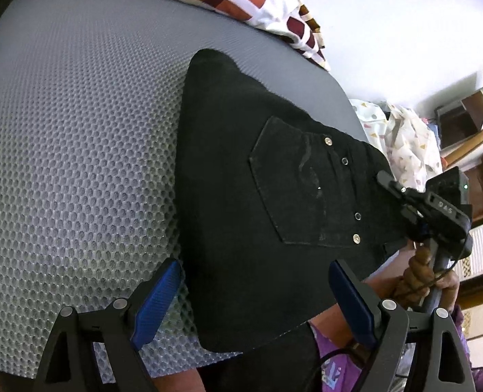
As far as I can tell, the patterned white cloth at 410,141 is 69.9cm from the camera.
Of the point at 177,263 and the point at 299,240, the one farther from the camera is the point at 299,240.
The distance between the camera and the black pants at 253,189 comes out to 13.6cm.
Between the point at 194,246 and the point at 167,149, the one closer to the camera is the point at 194,246.
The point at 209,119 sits 14.4cm from the camera.
